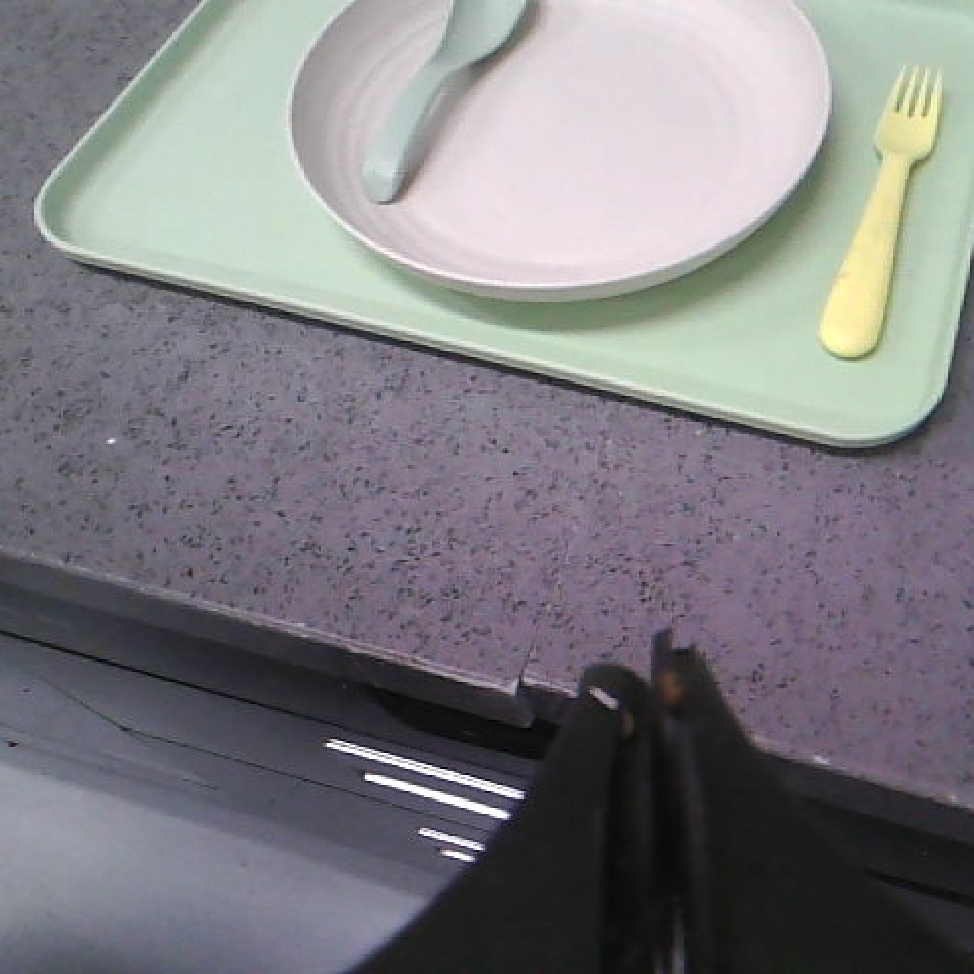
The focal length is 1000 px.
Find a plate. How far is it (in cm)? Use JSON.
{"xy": [638, 132], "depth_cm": 44.0}
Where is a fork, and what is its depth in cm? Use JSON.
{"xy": [908, 122], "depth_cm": 43.7}
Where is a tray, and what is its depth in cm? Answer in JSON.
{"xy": [181, 191], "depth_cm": 43.6}
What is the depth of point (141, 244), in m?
0.42
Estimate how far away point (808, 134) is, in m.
0.41
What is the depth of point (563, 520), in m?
0.35
